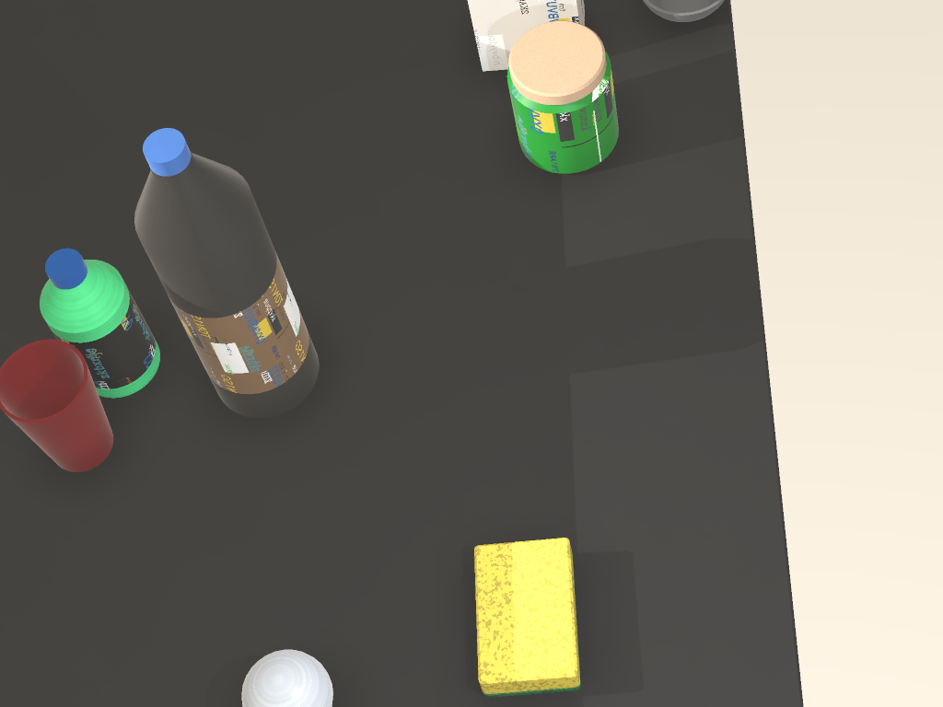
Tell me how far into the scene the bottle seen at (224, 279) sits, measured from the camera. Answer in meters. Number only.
1.42
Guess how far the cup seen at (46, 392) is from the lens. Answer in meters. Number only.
1.57
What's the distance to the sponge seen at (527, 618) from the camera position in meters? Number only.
1.43
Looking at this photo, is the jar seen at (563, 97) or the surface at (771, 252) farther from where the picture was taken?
surface at (771, 252)
